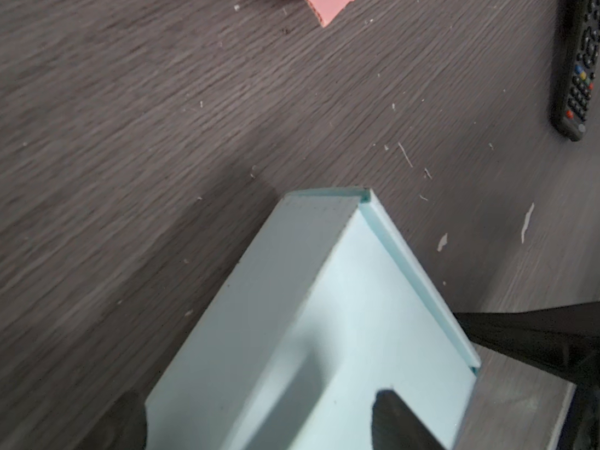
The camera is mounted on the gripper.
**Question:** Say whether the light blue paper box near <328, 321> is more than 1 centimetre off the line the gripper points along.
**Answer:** yes

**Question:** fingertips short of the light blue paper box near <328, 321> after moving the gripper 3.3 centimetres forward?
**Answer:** no

